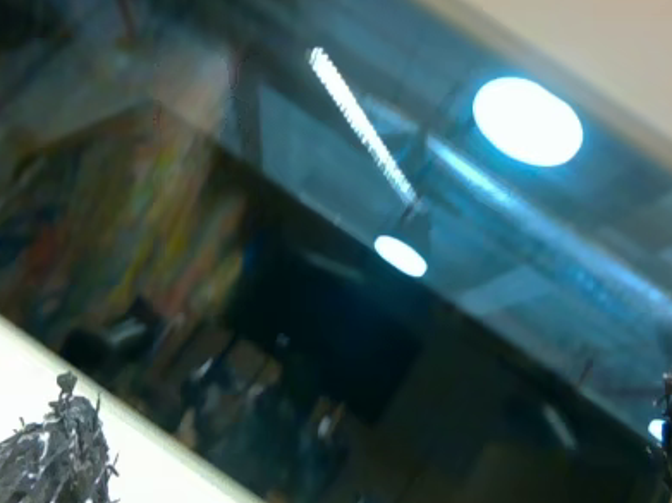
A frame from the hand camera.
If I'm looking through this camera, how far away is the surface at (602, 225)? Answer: The distance from the camera to the surface at (602, 225) is 214 cm.
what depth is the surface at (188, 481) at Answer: Along the camera's viewing axis, the surface at (188, 481) is 81 cm out.
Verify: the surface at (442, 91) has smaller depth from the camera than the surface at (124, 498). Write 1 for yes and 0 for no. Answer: 0
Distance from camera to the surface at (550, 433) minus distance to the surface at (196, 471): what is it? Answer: From the viewpoint, the surface at (550, 433) is farther than the surface at (196, 471) by approximately 59 cm.
